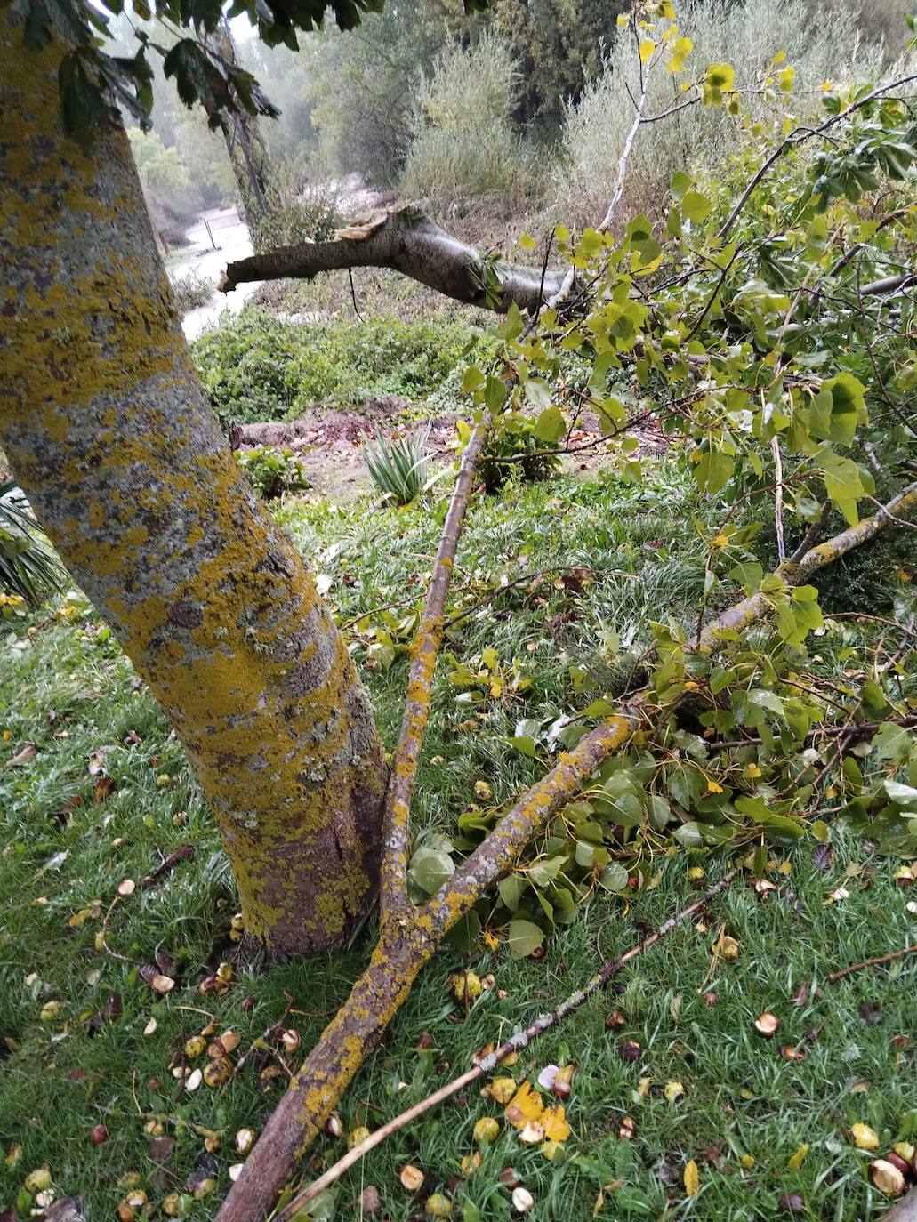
estimated width of the spiky grass clump located at (398,466) ... 0.31m
the spiky grass clump located at (398,466) distance from lens ... 3.73m
the spiky grass clump located at (398,466) ↔ the fallen branch located at (421,692) distance ... 2.17m
